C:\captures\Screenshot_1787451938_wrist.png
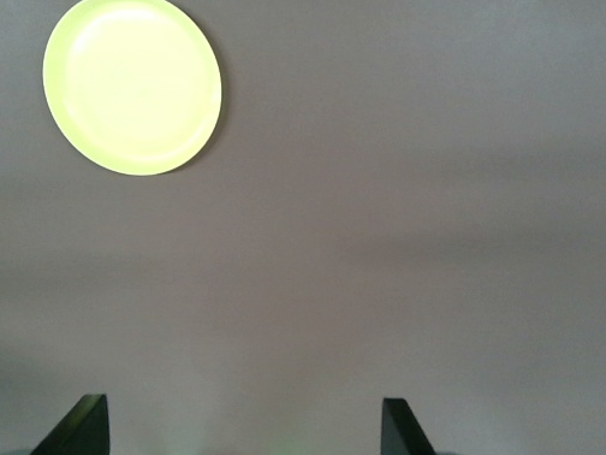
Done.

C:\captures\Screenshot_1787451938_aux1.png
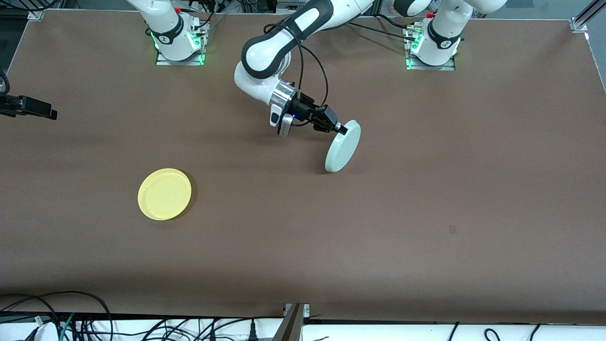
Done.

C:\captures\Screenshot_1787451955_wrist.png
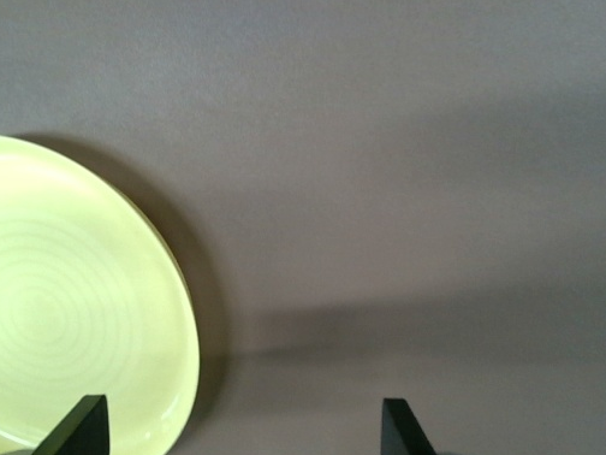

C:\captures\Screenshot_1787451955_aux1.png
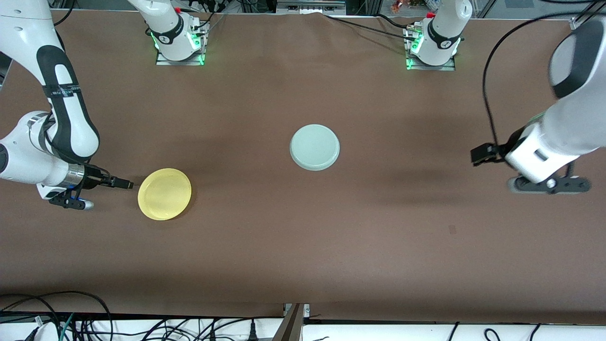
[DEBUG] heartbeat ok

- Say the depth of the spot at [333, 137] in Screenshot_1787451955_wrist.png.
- Maybe 18.7cm.
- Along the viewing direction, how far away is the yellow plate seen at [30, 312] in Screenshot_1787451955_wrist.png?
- The yellow plate seen at [30, 312] in Screenshot_1787451955_wrist.png sits about 22.0cm away.
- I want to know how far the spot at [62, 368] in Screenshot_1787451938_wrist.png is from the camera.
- Roughly 60.8cm from the viewpoint.
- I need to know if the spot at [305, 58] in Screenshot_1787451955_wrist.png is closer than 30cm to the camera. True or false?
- True
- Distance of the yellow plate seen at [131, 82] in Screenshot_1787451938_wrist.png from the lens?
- About 49.1cm from the camera.
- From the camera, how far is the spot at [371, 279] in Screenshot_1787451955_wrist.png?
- It's about 20.0cm away.
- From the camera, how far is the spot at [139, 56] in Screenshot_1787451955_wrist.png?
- 18.7cm from the camera.
